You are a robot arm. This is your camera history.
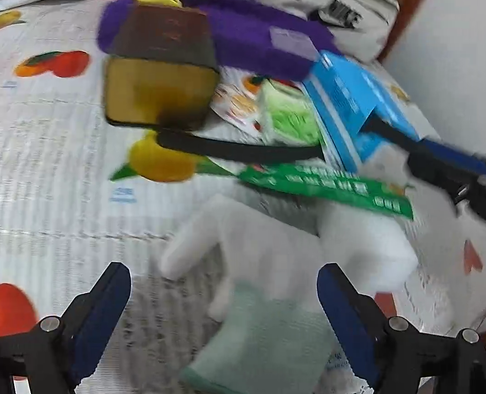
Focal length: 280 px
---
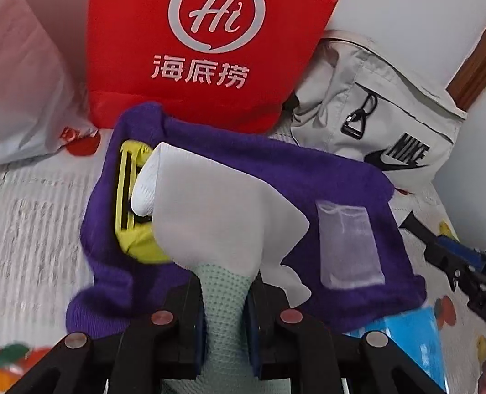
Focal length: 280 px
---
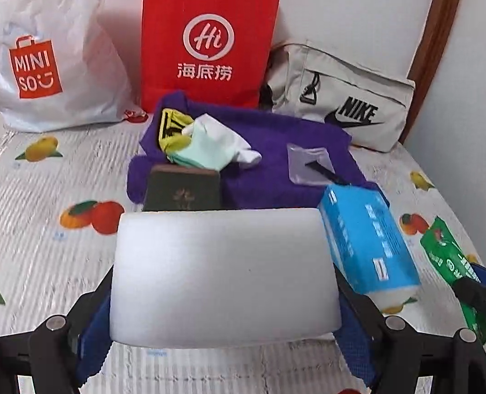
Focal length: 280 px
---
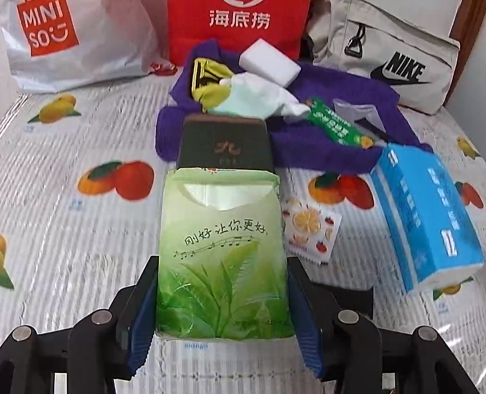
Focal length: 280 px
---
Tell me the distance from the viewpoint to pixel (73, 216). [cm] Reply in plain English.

Approximately 23.5 cm.

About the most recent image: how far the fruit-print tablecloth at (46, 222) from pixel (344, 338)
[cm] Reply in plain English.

That's roughly 27.1 cm.

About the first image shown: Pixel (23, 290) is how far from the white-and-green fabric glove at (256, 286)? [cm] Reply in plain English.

It's about 12.7 cm.

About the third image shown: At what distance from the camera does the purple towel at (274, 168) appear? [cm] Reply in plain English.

44.0 cm.

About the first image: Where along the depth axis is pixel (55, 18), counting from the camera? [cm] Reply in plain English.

25.5 cm or so.

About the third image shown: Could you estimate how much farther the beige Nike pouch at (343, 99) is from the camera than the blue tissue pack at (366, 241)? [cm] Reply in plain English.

I'd say 21.1 cm.

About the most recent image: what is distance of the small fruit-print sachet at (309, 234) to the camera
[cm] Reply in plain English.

About 26.0 cm.

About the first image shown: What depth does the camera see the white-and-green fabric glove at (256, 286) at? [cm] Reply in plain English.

It's roughly 13.9 cm from the lens.

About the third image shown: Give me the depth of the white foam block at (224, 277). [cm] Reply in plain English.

Somewhere near 8.9 cm.

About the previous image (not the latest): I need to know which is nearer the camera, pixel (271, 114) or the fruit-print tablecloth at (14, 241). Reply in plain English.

The closer one is the fruit-print tablecloth at (14, 241).

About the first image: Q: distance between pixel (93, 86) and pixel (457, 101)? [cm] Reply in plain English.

They're about 77.0 cm apart.

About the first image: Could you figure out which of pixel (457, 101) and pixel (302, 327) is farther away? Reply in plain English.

pixel (457, 101)

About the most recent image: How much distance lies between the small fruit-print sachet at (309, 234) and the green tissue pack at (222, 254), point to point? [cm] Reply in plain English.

Roughly 17.1 cm.

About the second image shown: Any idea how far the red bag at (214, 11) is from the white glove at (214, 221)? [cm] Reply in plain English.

About 19.7 cm, straight-line.

